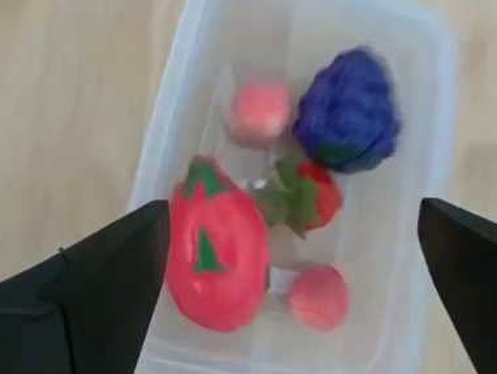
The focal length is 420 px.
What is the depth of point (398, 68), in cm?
24.1
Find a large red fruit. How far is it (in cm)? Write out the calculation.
Location: (217, 254)
Edges: (213, 329), (224, 174)
Span in the image = √((224 - 213)² + (329 - 174)²) = 155 px
True span ≈ 6.4 cm
Distance = focal length × true span / span in the image = 420 × 6.4 / 155 = 17.3 cm
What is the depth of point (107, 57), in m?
0.216
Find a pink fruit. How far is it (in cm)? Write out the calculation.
Location: (319, 291)
Edges: (317, 266), (317, 330)
Span in the image = 330 - 266 = 64 px
True span ≈ 2.8 cm
Distance = focal length × true span / span in the image = 420 × 2.8 / 64 = 18.4 cm
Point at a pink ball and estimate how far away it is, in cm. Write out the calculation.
Location: (260, 107)
Edges: (259, 82), (259, 145)
Span in the image = 145 - 82 = 63 px
True span ≈ 3.0 cm
Distance = focal length × true span / span in the image = 420 × 3.0 / 63 = 20.0 cm
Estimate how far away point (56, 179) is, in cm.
20.4
